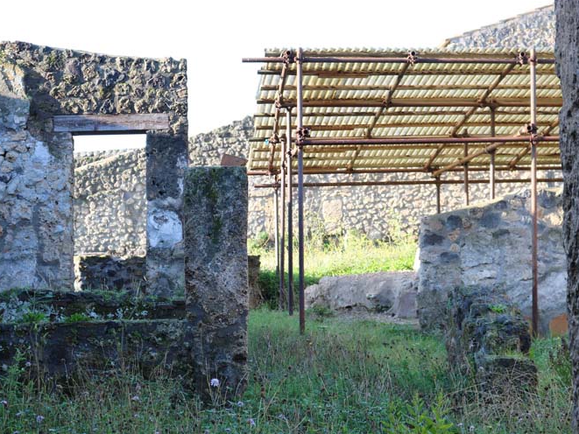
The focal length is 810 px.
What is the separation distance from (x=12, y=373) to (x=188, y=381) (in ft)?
3.82

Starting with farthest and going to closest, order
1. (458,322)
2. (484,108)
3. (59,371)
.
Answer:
(484,108) → (458,322) → (59,371)

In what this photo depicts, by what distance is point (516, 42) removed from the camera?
27899 mm

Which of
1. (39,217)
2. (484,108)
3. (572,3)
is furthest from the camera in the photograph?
(484,108)

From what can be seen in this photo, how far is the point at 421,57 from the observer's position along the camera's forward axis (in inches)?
387

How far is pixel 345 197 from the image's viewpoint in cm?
2223

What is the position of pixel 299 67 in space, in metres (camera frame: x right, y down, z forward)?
(0.11, -1.71, 9.40)

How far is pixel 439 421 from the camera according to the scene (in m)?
4.16

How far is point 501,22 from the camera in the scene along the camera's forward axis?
27866mm

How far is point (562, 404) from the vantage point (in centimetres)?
494

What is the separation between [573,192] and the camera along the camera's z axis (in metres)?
2.18

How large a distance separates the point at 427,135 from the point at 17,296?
8287 millimetres

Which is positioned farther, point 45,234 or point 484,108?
point 484,108

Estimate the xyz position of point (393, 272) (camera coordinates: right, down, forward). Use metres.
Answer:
(1.79, 0.96, 14.15)

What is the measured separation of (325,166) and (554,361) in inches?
303

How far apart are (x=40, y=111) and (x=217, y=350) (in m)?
5.68

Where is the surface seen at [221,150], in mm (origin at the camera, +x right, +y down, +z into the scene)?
(-1963, -1922, 23228)

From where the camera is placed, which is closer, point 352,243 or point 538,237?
point 538,237

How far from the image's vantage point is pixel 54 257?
9.65 m

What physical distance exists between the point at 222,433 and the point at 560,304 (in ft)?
23.2

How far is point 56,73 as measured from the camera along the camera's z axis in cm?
986

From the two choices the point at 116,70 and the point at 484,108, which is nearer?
the point at 116,70

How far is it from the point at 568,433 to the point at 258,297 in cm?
1010
